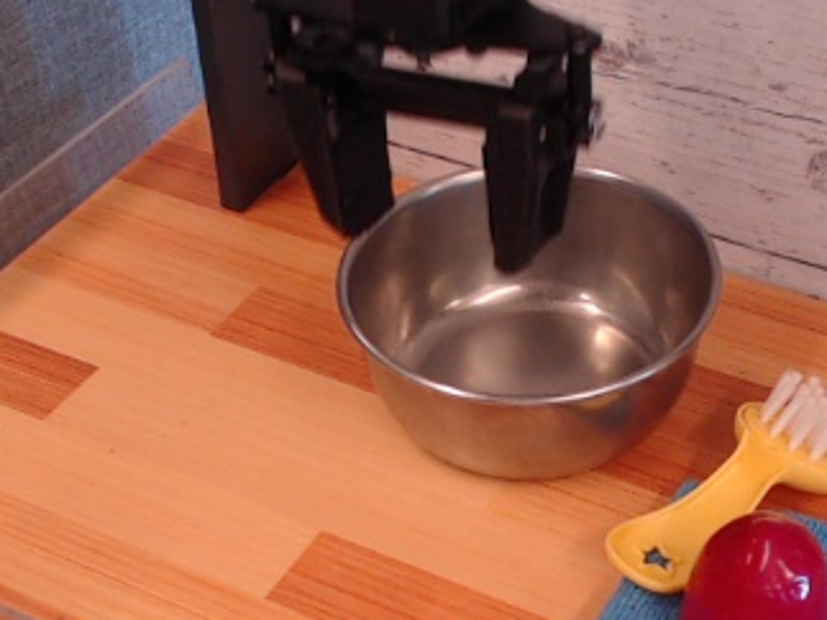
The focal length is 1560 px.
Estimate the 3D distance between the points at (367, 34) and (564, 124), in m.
0.06
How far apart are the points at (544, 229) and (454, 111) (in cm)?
4.4
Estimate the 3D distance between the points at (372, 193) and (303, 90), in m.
0.04
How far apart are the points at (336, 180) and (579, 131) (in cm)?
7.8
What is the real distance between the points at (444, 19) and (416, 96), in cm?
3.1
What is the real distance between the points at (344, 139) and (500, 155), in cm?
5.4
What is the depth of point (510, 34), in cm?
39.8
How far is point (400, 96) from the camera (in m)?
0.42
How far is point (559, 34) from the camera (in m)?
0.40
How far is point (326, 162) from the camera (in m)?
0.44
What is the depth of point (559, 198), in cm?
43.9
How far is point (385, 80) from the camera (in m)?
0.42
